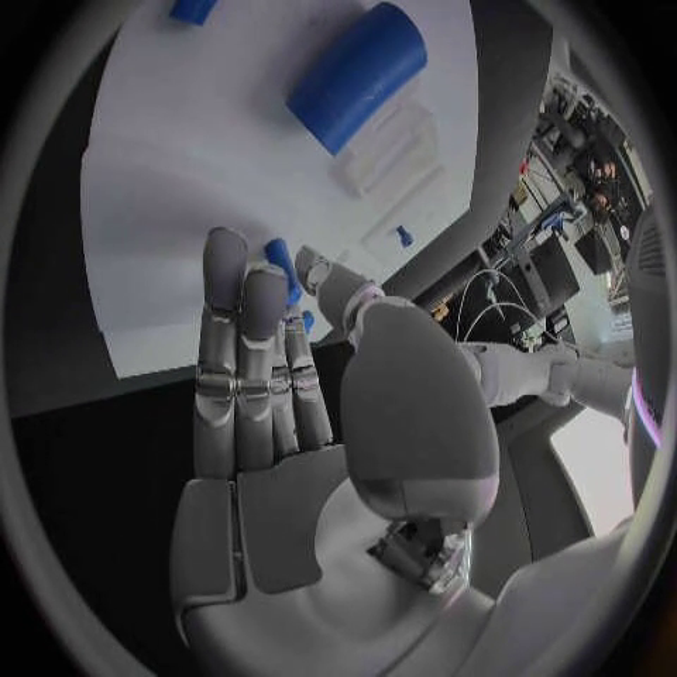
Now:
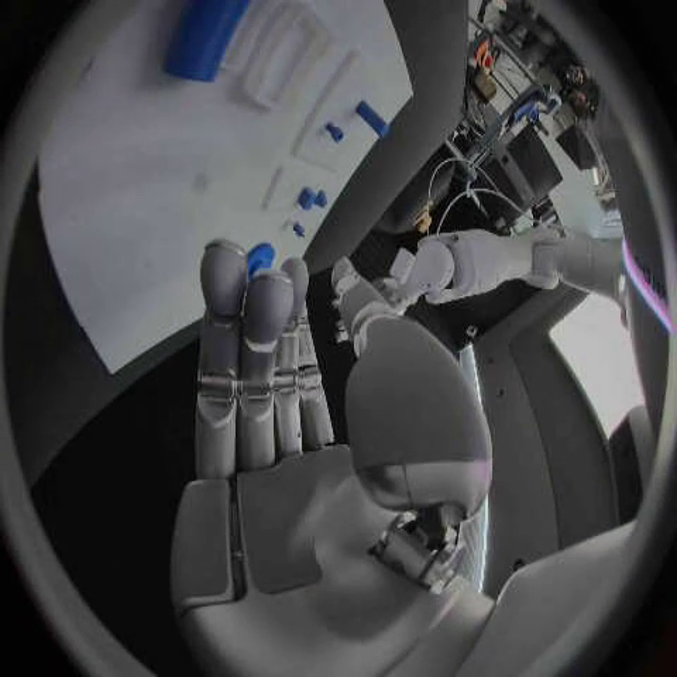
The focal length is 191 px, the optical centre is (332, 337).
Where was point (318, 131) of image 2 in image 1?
[390, 231]
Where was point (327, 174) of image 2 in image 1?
[382, 267]
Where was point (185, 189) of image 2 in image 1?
[257, 242]
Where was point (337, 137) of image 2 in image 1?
[406, 242]
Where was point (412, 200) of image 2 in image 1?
[436, 294]
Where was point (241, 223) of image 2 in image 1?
hidden
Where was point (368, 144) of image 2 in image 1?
[420, 247]
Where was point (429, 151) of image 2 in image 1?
[462, 256]
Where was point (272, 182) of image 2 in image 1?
[335, 263]
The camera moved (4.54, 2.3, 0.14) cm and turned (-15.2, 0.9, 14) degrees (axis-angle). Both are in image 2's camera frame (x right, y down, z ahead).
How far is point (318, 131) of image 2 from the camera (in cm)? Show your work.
Same point in image 1: (390, 231)
Lens distortion: too large to triangulate
Depth by eye ≈ 16.0 cm
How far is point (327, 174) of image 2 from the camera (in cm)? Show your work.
Same point in image 1: (382, 267)
Lens distortion: too large to triangulate
Depth by eye ≈ 24.1 cm
